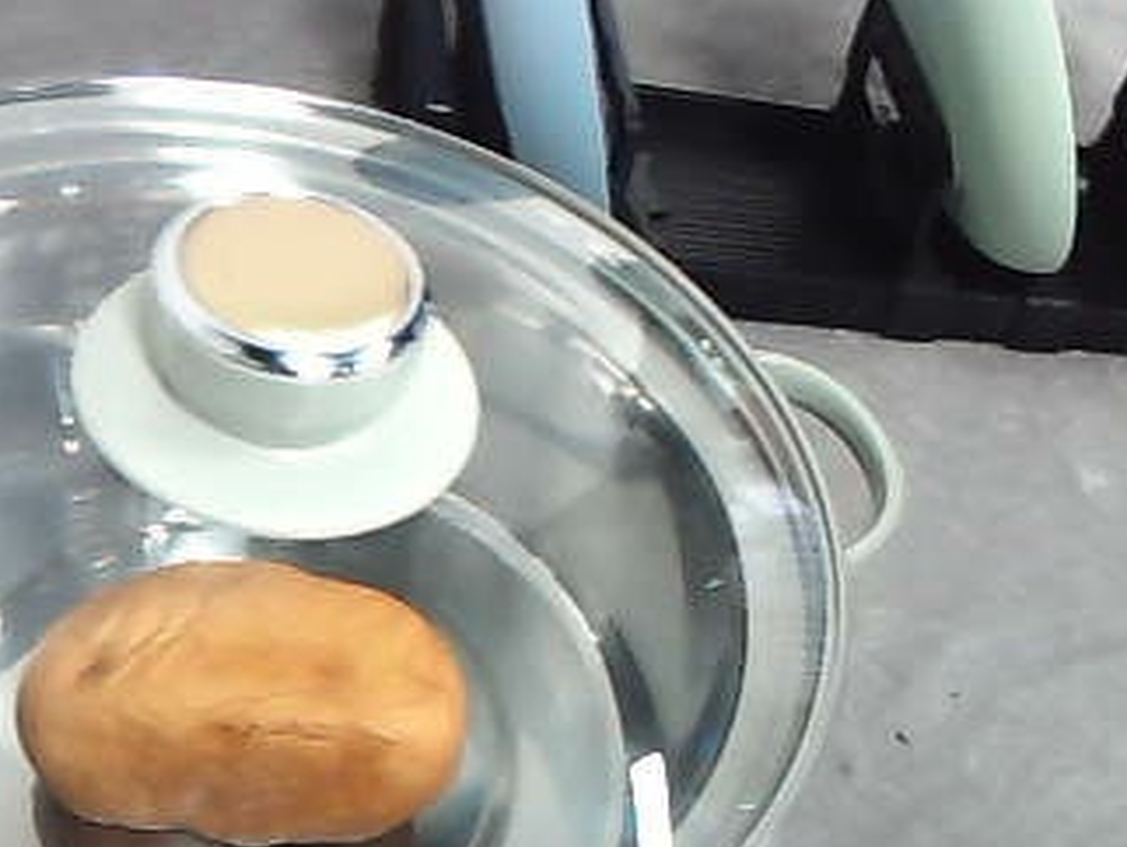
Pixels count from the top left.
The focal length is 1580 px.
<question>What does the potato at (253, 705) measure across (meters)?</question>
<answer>0.060m</answer>
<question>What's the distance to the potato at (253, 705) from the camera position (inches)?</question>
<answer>13.0in</answer>
